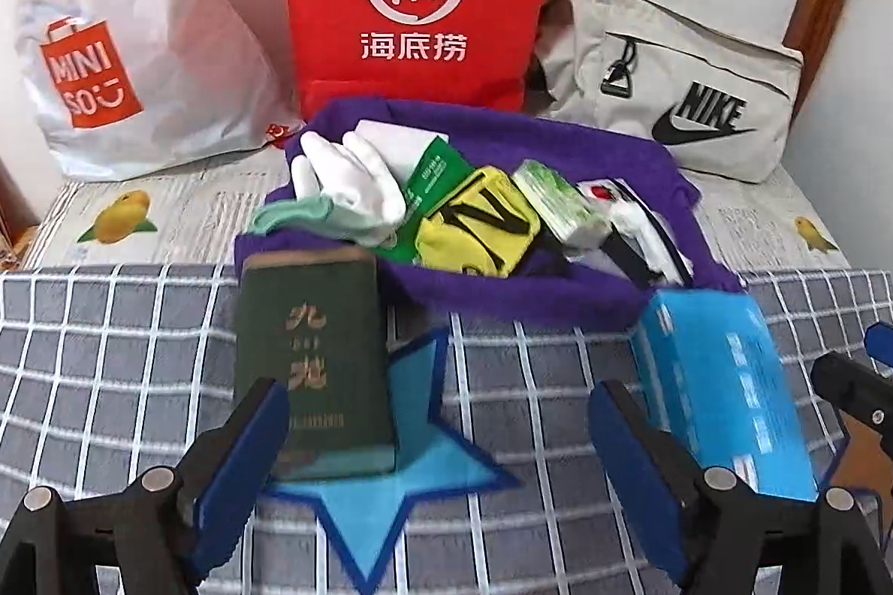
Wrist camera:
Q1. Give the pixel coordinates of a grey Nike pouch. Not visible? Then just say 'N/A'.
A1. column 672, row 80

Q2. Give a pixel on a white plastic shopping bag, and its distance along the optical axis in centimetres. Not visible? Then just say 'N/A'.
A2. column 124, row 4, 23.7 centimeters

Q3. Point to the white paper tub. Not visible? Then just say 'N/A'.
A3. N/A

